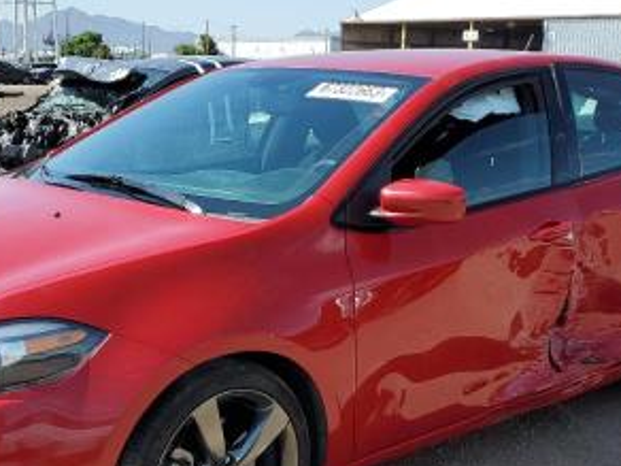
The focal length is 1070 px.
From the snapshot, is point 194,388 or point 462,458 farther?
point 462,458

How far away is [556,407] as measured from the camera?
475 centimetres

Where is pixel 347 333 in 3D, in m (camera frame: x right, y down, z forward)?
(0.11, 0.30, 3.21)

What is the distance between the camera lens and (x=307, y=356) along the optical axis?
3108 millimetres

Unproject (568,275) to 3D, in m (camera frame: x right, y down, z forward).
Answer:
(0.95, 0.16, 3.98)

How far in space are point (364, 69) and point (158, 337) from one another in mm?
1590

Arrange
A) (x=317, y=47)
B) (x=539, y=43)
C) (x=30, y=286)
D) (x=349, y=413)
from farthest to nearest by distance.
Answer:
(x=317, y=47)
(x=539, y=43)
(x=349, y=413)
(x=30, y=286)

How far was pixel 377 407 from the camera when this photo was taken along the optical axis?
3357 mm

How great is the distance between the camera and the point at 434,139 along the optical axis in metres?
3.66

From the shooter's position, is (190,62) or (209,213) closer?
(209,213)

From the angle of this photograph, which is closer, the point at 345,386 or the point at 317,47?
the point at 345,386

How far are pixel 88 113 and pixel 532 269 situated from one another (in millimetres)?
6971

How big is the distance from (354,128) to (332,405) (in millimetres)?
951

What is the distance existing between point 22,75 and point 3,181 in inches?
1339

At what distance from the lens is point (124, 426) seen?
8.92ft

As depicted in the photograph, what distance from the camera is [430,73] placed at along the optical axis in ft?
12.5

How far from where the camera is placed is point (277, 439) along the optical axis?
3.14m

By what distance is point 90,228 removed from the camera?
3190 mm

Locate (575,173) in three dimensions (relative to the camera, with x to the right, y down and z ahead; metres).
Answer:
(1.00, -0.22, 4.10)

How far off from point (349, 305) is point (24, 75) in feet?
116

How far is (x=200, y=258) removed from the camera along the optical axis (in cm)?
299

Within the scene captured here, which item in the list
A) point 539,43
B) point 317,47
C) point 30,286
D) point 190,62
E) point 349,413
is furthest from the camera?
point 317,47

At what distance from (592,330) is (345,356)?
134 cm
